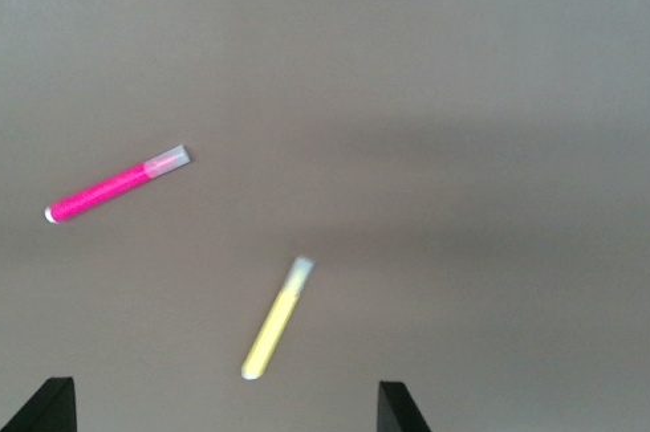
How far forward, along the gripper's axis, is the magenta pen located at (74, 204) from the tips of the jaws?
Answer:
I'd say 279 mm.
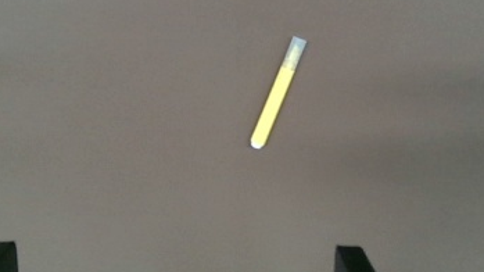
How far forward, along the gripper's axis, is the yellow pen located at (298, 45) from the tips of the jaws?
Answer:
I'd say 421 mm.
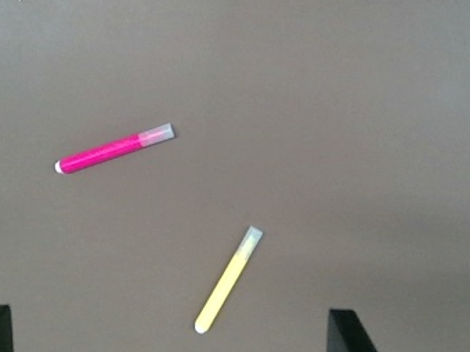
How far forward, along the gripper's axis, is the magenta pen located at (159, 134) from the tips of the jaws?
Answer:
I'd say 414 mm.
